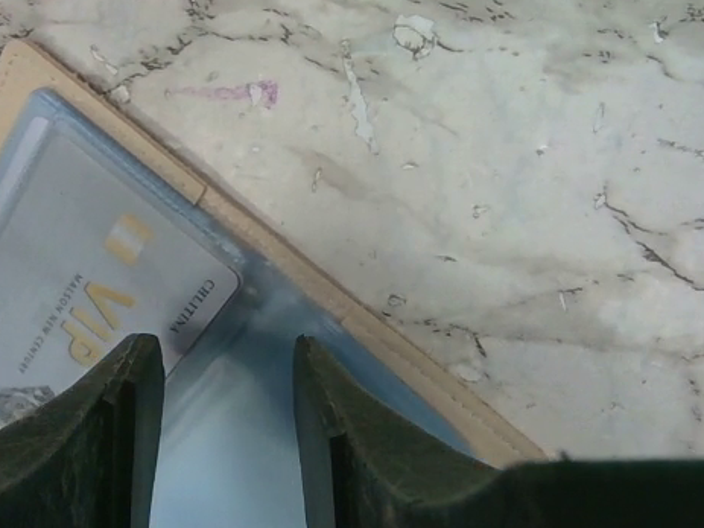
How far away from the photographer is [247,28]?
13.7cm

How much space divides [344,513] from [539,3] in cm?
10.0

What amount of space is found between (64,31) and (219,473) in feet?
0.381

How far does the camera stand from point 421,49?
13.3 centimetres

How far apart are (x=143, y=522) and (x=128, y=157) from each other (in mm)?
82

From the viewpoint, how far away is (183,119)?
14.6cm

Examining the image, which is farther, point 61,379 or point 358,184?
point 61,379

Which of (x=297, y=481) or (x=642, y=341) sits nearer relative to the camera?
(x=642, y=341)

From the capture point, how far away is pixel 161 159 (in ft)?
0.491

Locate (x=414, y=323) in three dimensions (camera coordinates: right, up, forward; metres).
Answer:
(0.013, -0.013, 0.152)

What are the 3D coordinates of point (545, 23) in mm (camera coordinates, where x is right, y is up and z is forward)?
(35, 44, 128)

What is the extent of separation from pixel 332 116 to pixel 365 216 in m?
0.023

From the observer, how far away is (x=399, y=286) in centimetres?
15.0

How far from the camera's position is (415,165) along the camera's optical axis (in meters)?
0.141

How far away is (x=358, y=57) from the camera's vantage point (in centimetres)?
13.6

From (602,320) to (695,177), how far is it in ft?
0.106

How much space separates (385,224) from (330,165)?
17mm

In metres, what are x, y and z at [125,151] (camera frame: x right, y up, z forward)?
(-0.054, 0.027, 0.150)

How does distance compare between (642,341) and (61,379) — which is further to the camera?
(61,379)

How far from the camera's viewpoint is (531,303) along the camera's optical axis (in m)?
0.146

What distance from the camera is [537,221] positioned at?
0.140 metres
